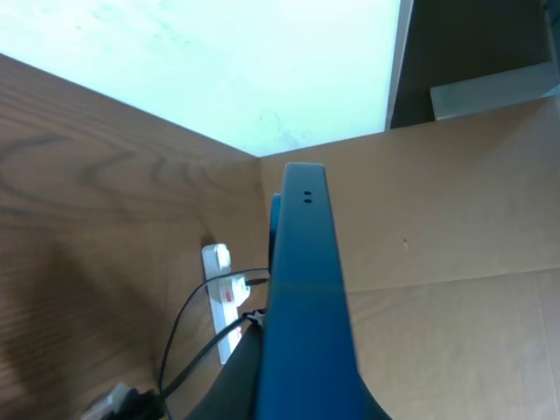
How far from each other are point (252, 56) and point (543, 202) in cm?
80.9

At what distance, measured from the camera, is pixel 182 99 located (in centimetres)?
49.6

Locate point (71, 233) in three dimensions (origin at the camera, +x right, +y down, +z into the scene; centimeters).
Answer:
(-20.8, 2.4, 38.5)

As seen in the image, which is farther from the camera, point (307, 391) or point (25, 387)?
point (25, 387)

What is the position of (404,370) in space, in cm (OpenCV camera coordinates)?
(32.0, 41.3, 95.9)

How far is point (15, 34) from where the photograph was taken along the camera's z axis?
31.6 cm

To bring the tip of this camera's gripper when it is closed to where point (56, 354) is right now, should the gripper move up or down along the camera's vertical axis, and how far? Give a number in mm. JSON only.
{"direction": "down", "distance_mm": 96}

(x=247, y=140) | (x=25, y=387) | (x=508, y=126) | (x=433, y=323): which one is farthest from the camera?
(x=433, y=323)

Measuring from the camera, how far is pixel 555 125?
0.850m

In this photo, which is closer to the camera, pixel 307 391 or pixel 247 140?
pixel 307 391

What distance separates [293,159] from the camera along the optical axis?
103.4cm

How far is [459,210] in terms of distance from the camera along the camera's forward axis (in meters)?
0.915

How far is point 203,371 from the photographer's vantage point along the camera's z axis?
0.589 metres

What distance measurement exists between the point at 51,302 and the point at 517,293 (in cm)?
95.3

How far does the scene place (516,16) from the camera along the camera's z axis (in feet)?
5.324

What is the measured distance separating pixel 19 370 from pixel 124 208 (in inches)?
8.23

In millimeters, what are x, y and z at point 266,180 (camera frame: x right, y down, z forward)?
(-36, -83, 1061)

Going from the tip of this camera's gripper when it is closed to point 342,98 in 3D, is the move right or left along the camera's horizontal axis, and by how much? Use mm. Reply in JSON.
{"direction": "right", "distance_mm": 97}

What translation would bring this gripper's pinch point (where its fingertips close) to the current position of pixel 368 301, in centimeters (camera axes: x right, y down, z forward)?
(22.9, 20.6, 89.1)

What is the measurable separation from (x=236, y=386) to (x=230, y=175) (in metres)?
0.794

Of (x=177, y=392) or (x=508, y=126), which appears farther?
(x=508, y=126)

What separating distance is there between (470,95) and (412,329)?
2072mm

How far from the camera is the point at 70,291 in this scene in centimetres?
37.2

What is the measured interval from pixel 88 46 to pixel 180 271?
0.334 m

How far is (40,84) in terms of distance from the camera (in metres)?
0.376

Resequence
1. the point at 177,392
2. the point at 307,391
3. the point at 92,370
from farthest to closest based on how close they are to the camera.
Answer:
1. the point at 177,392
2. the point at 92,370
3. the point at 307,391

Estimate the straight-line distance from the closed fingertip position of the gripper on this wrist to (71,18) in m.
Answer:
0.321
